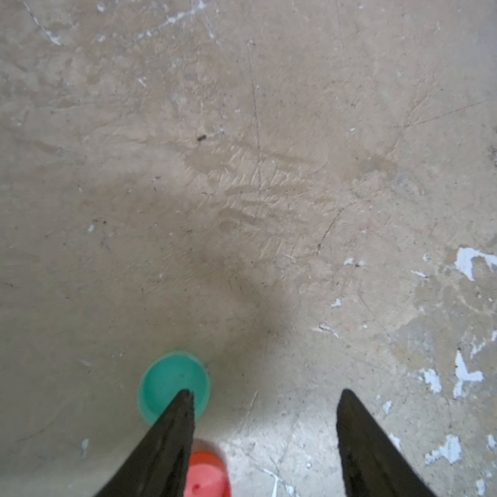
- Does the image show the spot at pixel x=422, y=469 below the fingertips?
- yes
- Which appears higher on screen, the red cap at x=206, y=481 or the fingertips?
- the fingertips
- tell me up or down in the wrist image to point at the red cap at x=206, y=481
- down
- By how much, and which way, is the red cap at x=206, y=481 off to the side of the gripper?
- 25 mm to the left
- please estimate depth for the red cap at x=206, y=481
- about 113 mm
